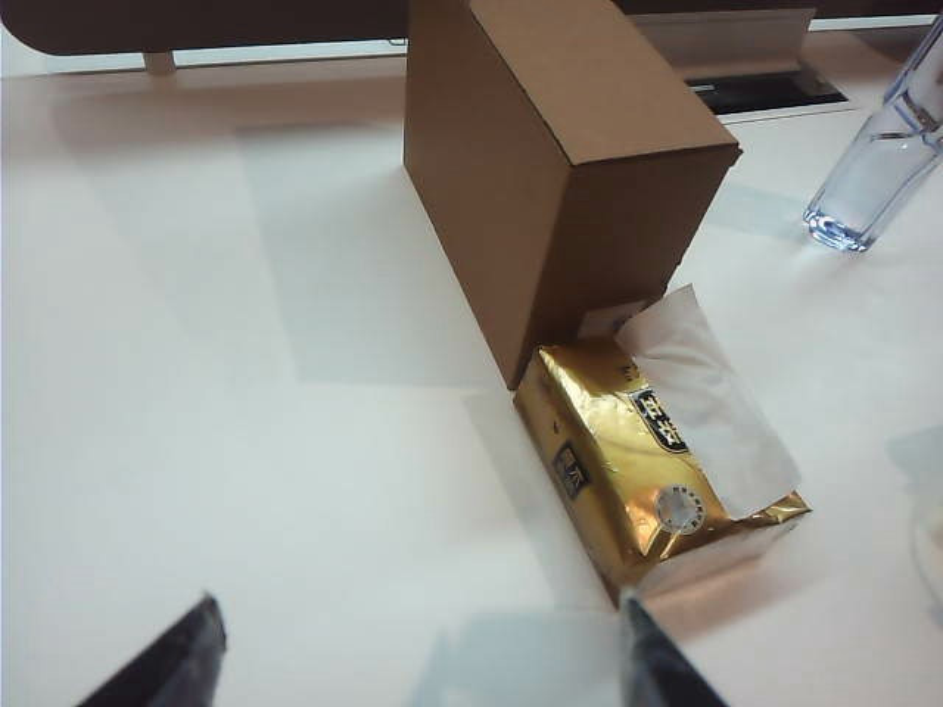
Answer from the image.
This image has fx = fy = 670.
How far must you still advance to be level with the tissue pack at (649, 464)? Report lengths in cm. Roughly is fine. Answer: The tissue pack at (649, 464) is 20 centimetres ahead.
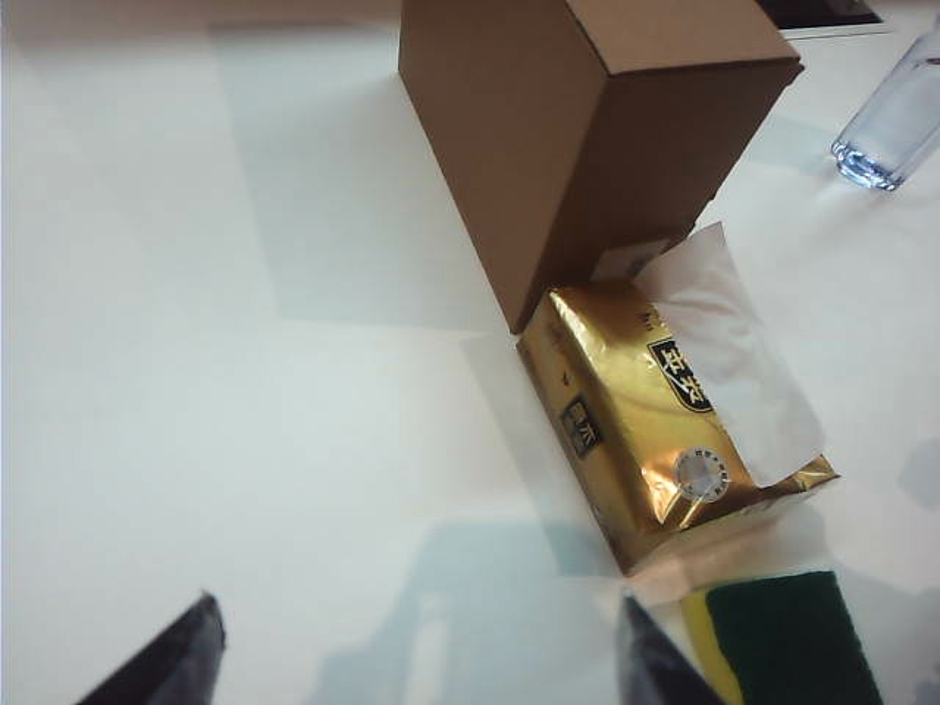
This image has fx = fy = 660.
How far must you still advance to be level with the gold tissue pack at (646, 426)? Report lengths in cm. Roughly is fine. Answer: The gold tissue pack at (646, 426) is 18 centimetres ahead.
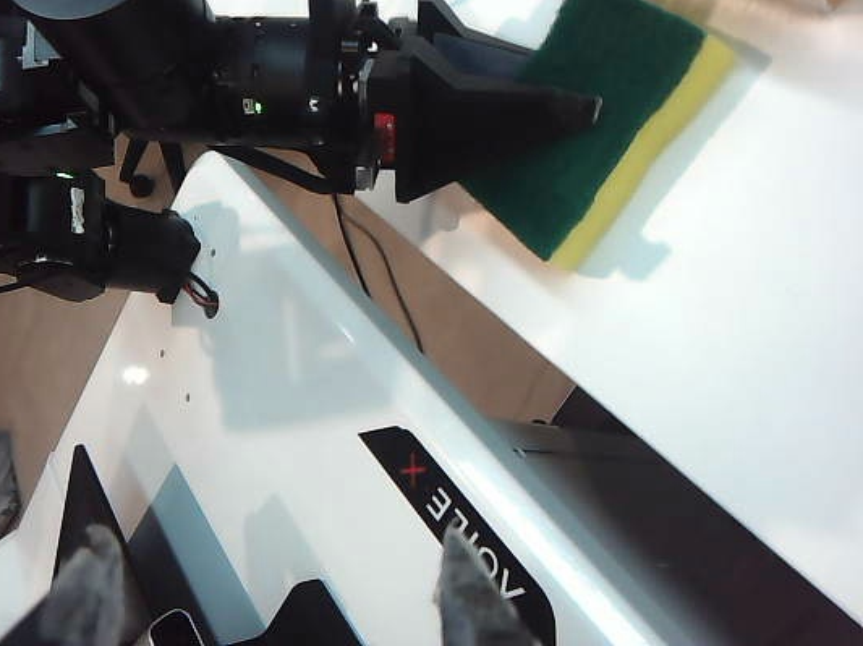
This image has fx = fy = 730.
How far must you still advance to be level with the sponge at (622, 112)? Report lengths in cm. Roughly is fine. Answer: The sponge at (622, 112) is 21 centimetres ahead.
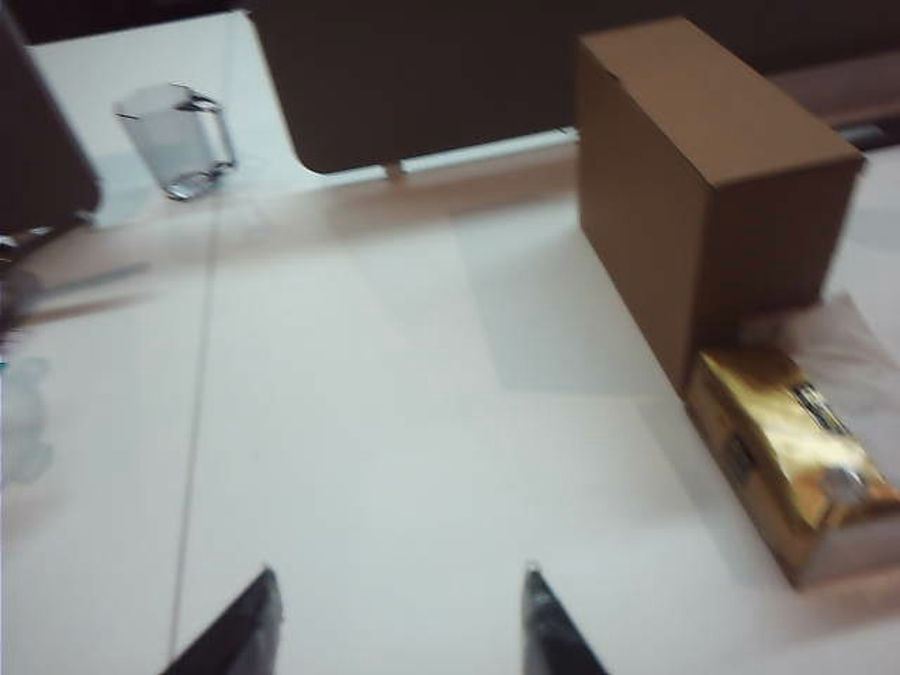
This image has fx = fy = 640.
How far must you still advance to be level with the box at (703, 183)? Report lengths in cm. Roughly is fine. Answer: The box at (703, 183) is 29 centimetres ahead.
